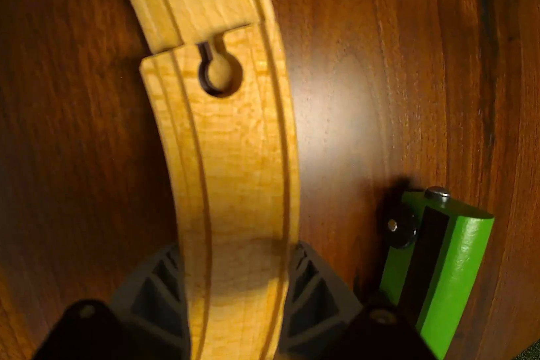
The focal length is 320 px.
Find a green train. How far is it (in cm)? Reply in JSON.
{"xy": [456, 273], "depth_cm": 10.8}
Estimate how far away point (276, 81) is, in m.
0.098
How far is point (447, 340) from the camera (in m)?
0.115
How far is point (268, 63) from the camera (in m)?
0.097
